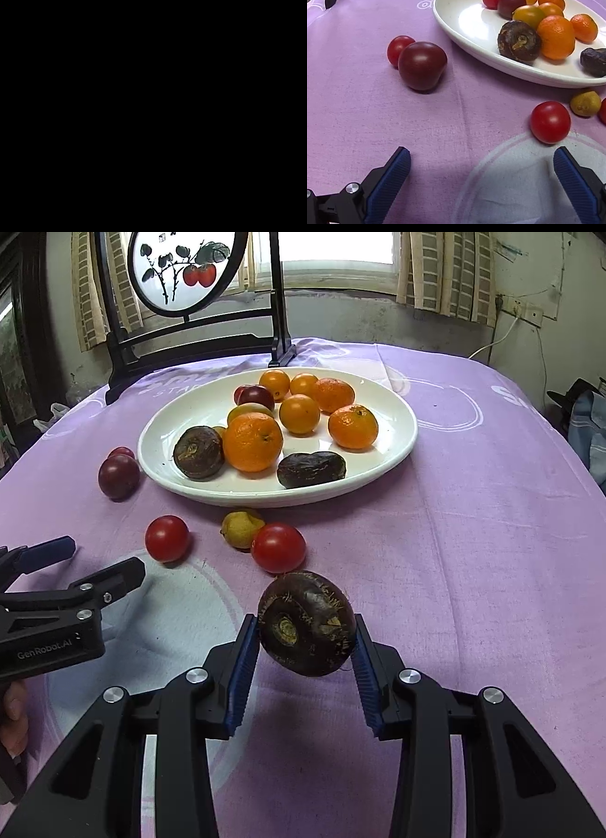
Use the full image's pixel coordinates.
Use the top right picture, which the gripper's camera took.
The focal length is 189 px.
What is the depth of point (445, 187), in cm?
11.0
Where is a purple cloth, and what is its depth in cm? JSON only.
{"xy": [331, 111], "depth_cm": 13.0}
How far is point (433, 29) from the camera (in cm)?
21.6
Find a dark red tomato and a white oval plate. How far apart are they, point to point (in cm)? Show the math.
Dark red tomato: pixel (422, 66), depth ≈ 13.7 cm
White oval plate: pixel (460, 25), depth ≈ 20.8 cm
Difference across the image ≈ 6.4 cm
Depth difference = 20.8 - 13.7 = 7.1 cm
Total distance = √(difference across the image² + depth difference²) = √(6.4² + 7.1²) = 9.6 cm
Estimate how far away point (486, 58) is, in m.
0.15
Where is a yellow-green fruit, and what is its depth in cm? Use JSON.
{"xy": [585, 103], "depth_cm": 14.4}
